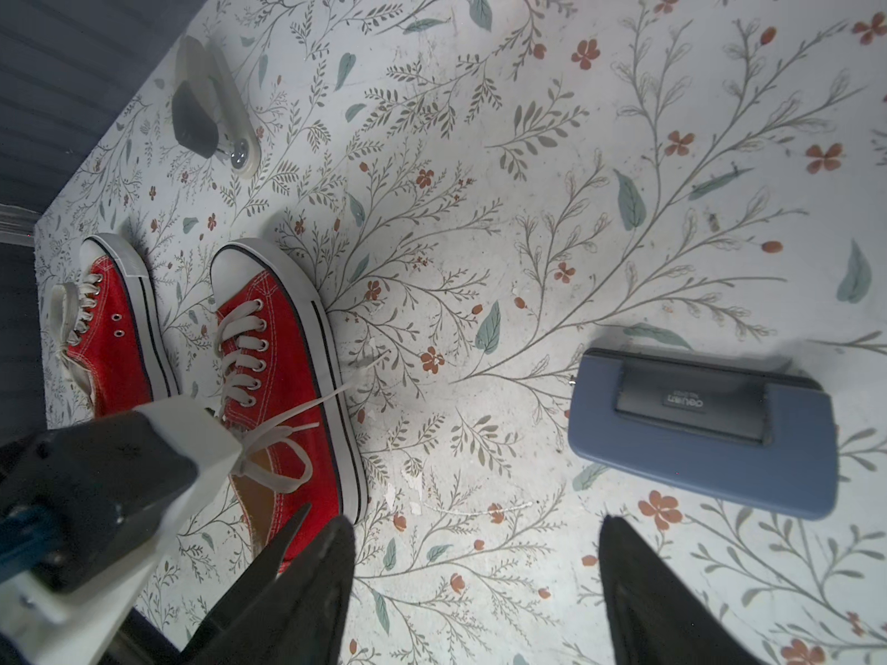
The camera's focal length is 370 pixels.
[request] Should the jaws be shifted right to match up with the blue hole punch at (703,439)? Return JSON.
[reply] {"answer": true}
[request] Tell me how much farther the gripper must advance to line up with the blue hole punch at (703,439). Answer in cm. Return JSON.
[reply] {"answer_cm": 5.4}
